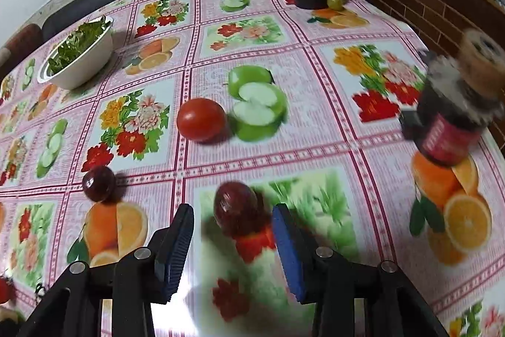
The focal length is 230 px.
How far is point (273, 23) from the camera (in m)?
0.249
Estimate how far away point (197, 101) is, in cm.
15.7
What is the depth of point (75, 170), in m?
0.186
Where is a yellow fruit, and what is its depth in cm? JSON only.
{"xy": [132, 219], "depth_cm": 14.5}
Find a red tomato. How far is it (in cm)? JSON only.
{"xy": [202, 121], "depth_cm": 15.4}
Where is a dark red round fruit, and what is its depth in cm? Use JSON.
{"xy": [97, 183], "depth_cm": 14.7}
